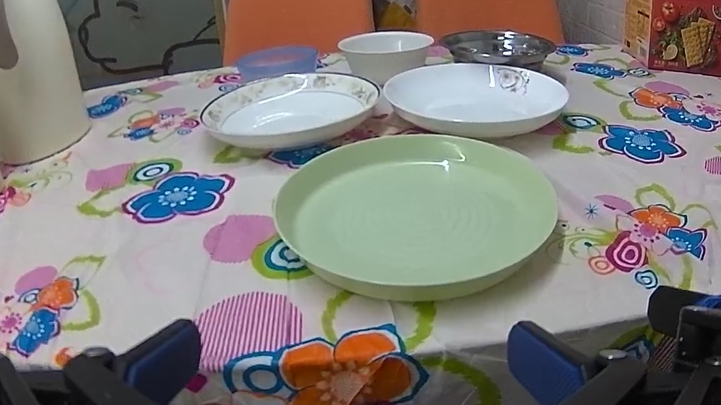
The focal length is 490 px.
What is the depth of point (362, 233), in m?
0.317
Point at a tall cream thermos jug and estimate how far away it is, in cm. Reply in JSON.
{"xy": [21, 50], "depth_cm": 41.8}
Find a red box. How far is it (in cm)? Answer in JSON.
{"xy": [687, 17], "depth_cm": 56.2}
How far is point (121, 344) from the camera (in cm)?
23.6
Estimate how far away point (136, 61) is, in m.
1.640
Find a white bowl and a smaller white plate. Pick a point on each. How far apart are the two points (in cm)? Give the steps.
White bowl: pixel (469, 101), depth: about 51.5 cm
Smaller white plate: pixel (298, 109), depth: about 51.0 cm
Gap in the image plane: about 18.5 cm
Depth gap = 51.5 - 51.0 = 0.5 cm
Distance = sqrt(gap in the image plane^2 + depth gap^2) = sqrt(18.5^2 + 0.5^2) = 18.5 cm
